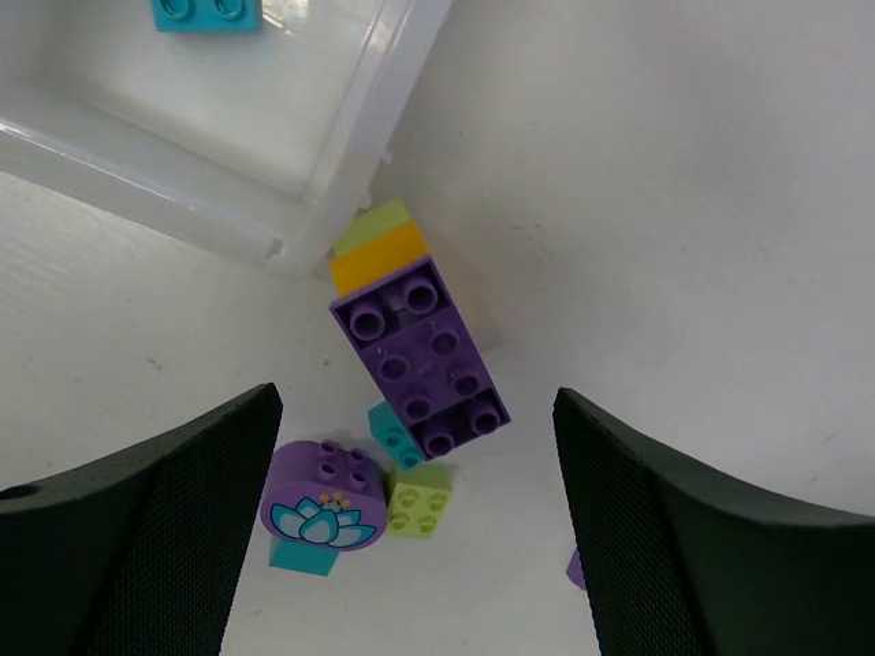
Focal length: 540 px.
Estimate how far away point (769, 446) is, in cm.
33.5
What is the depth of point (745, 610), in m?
0.061
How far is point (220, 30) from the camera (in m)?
0.174
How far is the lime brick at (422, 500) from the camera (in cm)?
28.4
